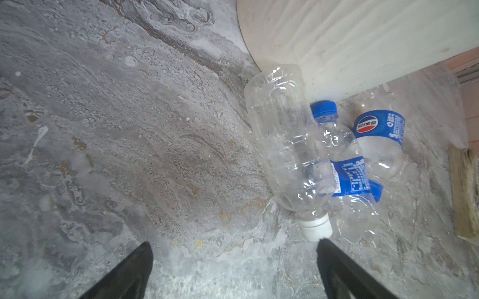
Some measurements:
If someone looked at this image through the back of the sheet, on which side of the cola-label bottle @ (378, 139) would they see the white-capped bottle @ (285, 144), left or right? Right
Scanning the image column by column from left to right, which do you reach first, the cola-label bottle @ (378, 139) or the white-capped bottle @ (285, 144)? The white-capped bottle
Would the NumPy slice img[:, :img.shape[1] // 2] include the blue-capped bottle @ (344, 166)? No
